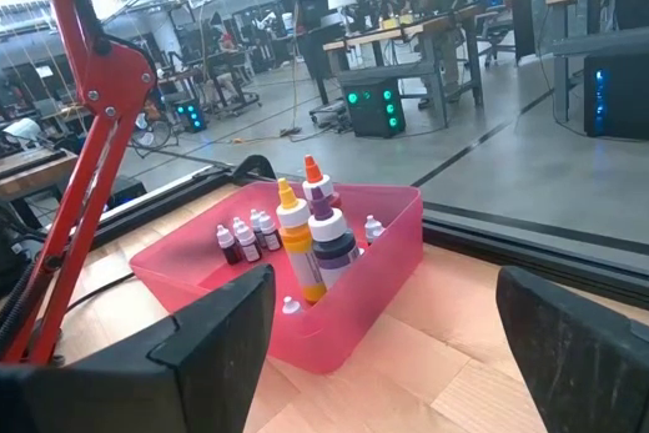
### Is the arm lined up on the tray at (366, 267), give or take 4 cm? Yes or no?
No

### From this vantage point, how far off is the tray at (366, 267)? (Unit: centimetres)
30.5 cm

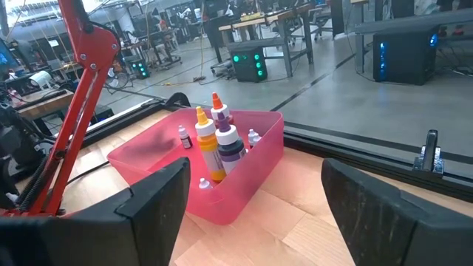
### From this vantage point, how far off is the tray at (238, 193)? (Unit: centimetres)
30.7 cm

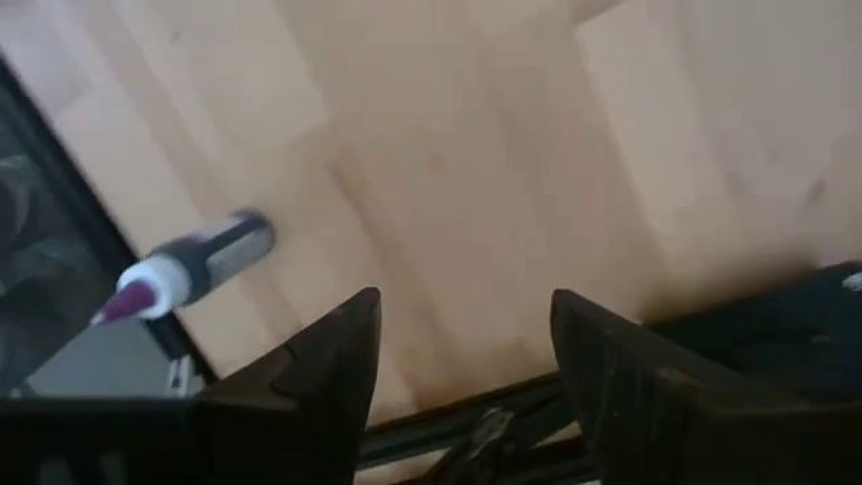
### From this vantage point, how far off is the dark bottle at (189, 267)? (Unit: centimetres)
21.3 cm

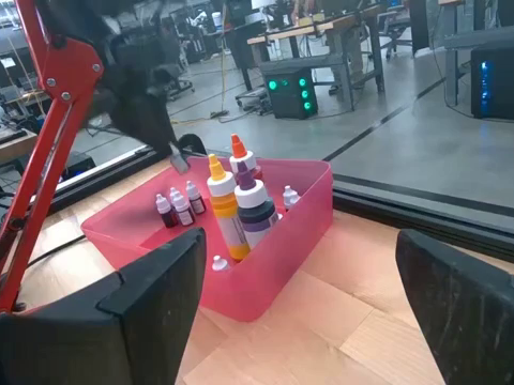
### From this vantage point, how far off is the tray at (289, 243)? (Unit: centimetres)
31.8 cm

